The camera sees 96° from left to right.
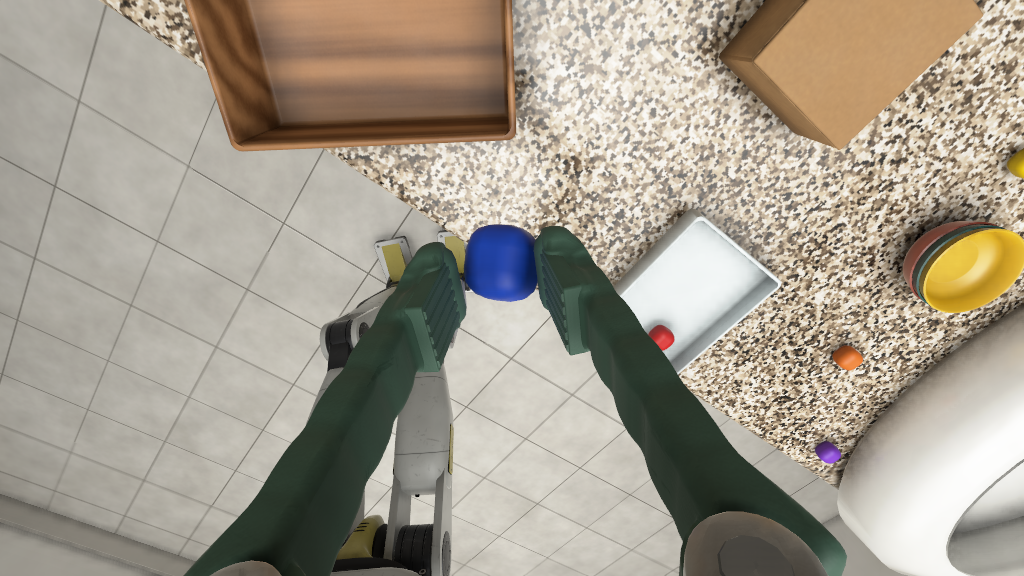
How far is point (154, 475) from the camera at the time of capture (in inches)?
79.93

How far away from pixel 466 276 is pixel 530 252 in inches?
0.98

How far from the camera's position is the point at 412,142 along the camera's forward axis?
38.9 cm

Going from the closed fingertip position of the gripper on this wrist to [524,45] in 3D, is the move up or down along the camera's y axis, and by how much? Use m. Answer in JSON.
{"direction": "up", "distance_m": 0.222}

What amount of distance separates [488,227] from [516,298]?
0.028 metres

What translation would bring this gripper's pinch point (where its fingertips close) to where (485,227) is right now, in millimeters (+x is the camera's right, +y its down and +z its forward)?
(-5, -17, -8)

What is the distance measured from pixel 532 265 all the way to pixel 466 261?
24 millimetres

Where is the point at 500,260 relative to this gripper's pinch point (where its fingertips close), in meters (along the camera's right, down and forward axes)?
(0.001, -0.004, -0.016)

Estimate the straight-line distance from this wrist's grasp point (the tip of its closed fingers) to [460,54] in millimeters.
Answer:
335

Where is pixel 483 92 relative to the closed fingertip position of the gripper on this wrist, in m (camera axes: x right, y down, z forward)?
(-0.023, -0.184, 0.272)

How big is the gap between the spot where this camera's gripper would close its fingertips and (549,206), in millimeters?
348

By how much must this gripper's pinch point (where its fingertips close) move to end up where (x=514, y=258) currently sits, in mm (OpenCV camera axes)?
(6, -5, -16)

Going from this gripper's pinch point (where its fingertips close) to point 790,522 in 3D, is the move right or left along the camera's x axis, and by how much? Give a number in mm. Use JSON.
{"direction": "right", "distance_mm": 47}

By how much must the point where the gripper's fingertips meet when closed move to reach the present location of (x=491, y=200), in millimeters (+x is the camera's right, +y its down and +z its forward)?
(-17, -90, 330)

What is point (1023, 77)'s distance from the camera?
451 millimetres

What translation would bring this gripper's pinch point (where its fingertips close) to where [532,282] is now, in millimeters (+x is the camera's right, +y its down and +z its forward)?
(12, 3, -6)

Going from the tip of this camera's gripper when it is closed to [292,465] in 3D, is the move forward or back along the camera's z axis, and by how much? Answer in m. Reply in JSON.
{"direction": "back", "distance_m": 0.083}

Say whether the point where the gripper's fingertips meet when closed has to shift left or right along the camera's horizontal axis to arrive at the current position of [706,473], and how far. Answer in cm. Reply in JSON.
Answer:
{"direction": "right", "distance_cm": 3.8}

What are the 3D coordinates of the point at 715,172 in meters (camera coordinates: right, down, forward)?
(0.216, -0.123, 0.494)

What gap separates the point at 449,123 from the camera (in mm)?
439
